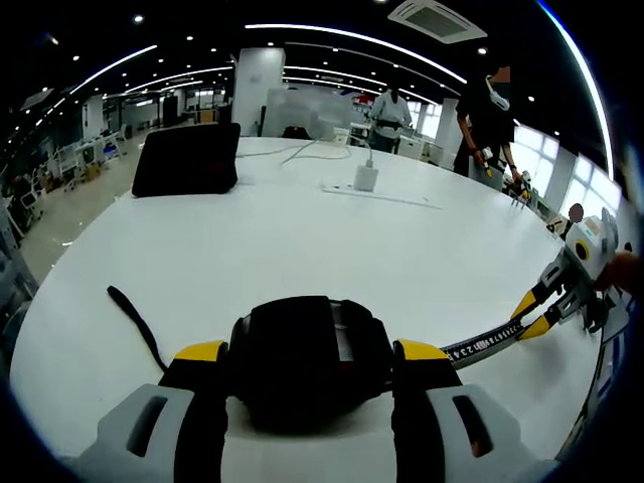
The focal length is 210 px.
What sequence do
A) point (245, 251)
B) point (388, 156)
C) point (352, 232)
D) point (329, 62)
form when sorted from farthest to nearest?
point (329, 62) > point (388, 156) > point (352, 232) > point (245, 251)

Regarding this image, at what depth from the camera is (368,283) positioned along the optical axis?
22.9 cm

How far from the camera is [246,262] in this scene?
0.232 m

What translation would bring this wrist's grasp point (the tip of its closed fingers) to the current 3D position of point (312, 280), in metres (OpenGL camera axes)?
(-0.008, 0.022, -0.108)

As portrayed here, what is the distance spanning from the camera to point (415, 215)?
394mm

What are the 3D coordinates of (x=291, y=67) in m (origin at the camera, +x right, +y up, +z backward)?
(-0.729, 5.059, -4.468)

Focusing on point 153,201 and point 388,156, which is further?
point 388,156

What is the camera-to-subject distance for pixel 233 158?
1.181 feet

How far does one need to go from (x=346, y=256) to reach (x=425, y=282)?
0.107m

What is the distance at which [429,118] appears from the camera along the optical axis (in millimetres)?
4932

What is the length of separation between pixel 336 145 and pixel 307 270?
79.3 cm

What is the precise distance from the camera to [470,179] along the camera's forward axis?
1045 mm

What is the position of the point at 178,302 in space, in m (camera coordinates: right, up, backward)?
(-0.136, -0.056, -0.173)

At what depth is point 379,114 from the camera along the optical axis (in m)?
2.380

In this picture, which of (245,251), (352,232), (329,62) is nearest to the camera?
(245,251)

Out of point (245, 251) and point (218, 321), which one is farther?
point (245, 251)

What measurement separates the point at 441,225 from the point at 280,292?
1.145 ft

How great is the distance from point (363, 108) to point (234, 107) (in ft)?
11.102

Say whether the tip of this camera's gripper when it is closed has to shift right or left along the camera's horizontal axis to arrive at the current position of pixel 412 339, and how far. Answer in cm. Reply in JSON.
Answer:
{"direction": "right", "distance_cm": 8.7}

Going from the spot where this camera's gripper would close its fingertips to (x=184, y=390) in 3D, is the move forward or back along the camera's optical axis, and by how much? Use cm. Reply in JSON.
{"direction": "back", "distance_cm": 6.2}

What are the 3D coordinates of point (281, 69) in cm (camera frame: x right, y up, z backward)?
(-82.2, 404.9, -362.1)

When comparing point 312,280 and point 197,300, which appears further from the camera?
point 312,280

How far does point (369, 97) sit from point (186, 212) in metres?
6.605

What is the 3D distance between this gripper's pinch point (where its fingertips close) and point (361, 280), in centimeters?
12.7

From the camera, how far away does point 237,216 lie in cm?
30.4

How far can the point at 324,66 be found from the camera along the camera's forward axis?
4517mm

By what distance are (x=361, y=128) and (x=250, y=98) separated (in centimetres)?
276.9
